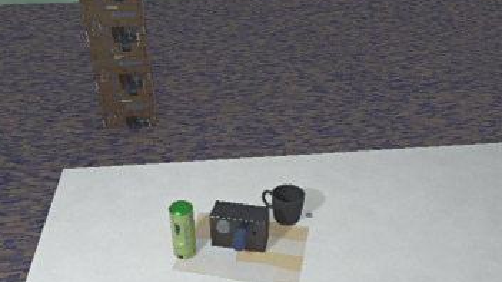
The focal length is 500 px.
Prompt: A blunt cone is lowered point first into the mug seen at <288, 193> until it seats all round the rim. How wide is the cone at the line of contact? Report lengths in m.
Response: 0.074 metres.

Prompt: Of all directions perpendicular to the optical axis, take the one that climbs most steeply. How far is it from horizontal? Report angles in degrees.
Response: 60°.

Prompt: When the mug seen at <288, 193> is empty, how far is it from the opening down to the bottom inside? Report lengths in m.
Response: 0.070 metres.

